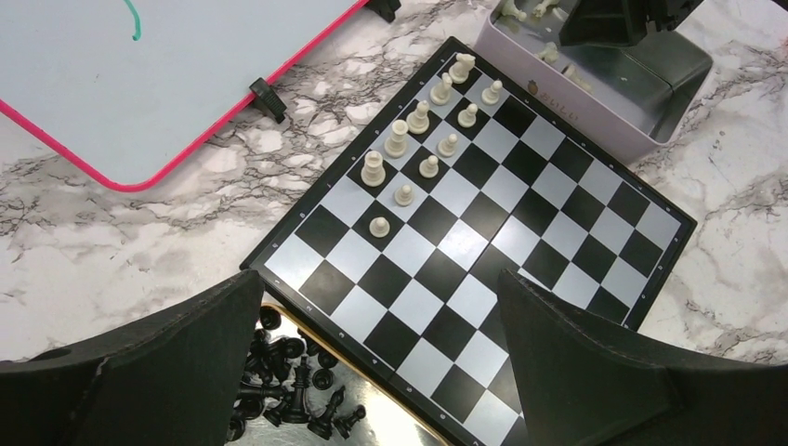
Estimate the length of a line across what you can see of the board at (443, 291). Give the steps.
Actual size ~ 27.8 cm
Endpoints: (371, 377), (577, 133)
Size in the image = sqrt((577 - 371)**2 + (377 - 133)**2) = 319 px
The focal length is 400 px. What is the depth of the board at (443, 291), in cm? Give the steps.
Distance = focal length * actual size / size in the image = 400 * 27.8 / 319 = 34.9 cm
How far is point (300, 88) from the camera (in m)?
0.36
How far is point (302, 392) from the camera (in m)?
0.29
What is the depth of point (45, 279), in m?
0.30
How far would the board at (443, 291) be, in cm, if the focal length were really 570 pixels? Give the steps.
Distance = focal length * actual size / size in the image = 570 * 27.8 / 319 = 49.7 cm
